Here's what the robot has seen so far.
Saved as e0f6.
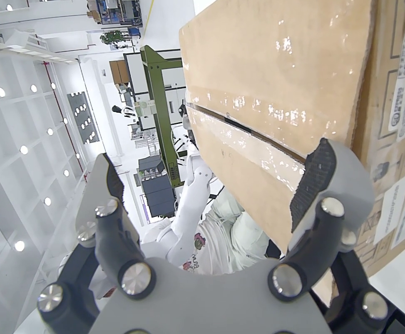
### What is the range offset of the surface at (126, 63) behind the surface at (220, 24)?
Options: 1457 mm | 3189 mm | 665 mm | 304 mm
1457 mm

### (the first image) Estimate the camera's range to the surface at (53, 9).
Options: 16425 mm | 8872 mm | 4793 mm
4793 mm

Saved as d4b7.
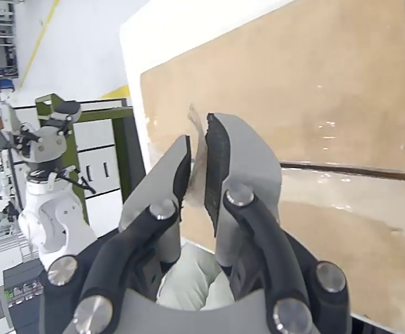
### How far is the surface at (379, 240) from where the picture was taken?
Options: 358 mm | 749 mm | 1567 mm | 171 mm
171 mm

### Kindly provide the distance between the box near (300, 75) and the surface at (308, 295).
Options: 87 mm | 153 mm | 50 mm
153 mm

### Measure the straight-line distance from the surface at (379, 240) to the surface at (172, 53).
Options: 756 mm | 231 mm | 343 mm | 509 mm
509 mm

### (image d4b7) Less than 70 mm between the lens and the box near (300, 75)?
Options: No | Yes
No

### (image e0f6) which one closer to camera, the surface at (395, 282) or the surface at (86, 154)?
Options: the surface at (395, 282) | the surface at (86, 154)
the surface at (395, 282)

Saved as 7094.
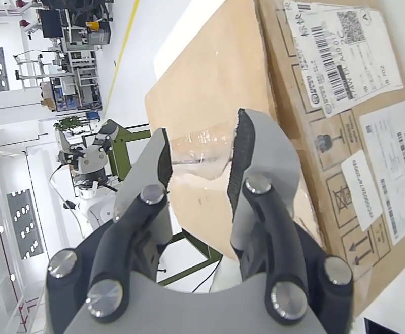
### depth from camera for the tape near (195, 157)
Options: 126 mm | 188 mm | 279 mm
279 mm

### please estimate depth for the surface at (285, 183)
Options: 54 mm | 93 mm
93 mm

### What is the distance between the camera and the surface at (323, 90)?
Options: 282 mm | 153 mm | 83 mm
153 mm

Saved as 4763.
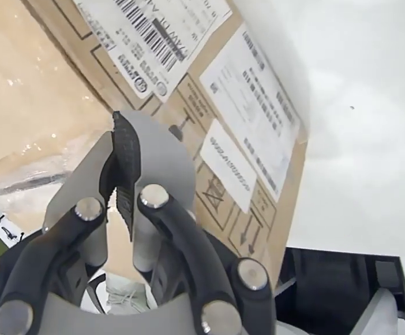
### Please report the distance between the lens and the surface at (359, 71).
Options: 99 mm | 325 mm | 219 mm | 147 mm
219 mm

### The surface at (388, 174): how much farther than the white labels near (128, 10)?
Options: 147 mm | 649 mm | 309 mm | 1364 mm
147 mm

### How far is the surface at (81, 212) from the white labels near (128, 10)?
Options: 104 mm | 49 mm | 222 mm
104 mm

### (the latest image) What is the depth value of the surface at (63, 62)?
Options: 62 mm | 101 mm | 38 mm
101 mm

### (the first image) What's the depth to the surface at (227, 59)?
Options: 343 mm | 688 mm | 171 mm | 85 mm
171 mm

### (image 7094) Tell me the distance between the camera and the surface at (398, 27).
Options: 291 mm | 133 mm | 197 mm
197 mm

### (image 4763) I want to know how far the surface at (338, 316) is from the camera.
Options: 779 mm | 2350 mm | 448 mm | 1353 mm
779 mm

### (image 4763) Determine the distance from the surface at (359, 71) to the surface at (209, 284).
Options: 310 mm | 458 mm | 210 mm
210 mm

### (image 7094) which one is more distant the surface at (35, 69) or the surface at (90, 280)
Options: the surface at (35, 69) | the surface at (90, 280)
the surface at (35, 69)

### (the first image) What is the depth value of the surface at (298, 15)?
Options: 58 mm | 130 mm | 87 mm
87 mm

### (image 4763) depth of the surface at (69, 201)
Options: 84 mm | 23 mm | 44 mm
84 mm

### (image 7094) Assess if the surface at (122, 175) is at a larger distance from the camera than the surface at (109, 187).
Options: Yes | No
Yes

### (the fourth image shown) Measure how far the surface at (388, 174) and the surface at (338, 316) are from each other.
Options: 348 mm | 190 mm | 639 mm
639 mm

